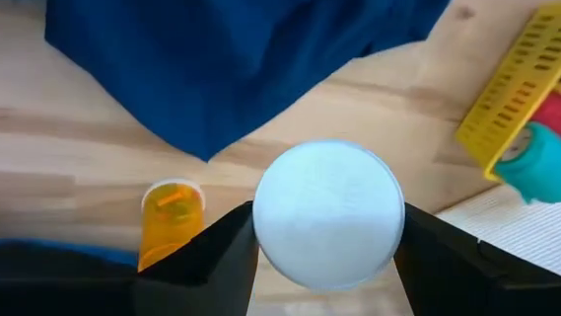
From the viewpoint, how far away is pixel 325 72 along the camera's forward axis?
223mm

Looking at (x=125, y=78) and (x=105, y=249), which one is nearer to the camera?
(x=125, y=78)

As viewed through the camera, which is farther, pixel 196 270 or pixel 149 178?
pixel 149 178

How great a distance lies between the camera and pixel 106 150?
219mm

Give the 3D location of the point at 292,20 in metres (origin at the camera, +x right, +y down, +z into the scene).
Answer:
(0.007, -0.079, 0.182)

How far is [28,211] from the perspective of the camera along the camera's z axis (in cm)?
22.8

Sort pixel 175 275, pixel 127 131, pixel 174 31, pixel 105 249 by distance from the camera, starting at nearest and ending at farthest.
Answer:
pixel 175 275 → pixel 174 31 → pixel 127 131 → pixel 105 249

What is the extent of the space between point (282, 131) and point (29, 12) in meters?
0.161

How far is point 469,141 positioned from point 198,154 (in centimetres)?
22.8

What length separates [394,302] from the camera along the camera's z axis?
42.2 centimetres

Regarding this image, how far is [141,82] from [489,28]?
259 mm

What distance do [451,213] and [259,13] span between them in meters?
0.290

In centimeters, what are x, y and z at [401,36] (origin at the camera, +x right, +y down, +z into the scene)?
(8.5, -8.6, 21.9)

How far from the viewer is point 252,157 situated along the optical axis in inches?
9.86

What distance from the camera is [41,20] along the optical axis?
0.174 m

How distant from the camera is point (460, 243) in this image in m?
0.071

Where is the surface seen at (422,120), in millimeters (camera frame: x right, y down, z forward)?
(125, -33, 274)

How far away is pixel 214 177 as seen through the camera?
25.1 cm

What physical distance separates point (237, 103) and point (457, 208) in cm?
26.9

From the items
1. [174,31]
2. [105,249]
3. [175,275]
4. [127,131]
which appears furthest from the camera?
[105,249]

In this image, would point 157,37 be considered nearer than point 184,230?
Yes

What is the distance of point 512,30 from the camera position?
249 millimetres

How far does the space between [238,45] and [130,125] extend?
3.76 inches
